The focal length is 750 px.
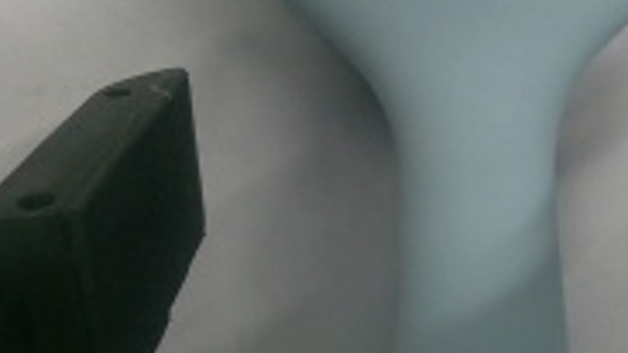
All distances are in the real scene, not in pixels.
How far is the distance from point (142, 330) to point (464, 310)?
37 millimetres

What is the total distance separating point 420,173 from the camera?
89 mm

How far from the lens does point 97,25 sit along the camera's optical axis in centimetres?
12.3

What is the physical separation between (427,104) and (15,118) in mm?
66

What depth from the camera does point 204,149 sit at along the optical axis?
4.73 inches

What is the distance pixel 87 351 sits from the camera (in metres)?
0.075

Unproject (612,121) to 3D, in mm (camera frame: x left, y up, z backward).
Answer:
(-50, 9, -120)

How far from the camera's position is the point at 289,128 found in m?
0.120

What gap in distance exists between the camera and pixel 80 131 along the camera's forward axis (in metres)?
0.087

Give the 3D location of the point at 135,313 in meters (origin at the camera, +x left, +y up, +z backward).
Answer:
(0.019, -0.015, -0.084)

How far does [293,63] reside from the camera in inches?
4.79

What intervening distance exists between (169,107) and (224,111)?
2.7 cm

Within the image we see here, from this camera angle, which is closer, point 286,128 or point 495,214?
point 495,214

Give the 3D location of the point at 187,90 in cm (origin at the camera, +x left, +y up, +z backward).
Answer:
(1.6, 1.1, -10.0)

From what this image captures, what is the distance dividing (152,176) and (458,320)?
3.9 centimetres

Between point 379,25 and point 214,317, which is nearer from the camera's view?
point 379,25

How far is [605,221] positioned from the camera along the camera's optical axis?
0.118 metres

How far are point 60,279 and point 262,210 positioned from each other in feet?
0.159

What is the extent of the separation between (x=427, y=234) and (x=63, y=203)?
0.040m

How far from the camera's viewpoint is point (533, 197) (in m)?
0.088

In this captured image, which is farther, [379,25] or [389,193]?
[389,193]
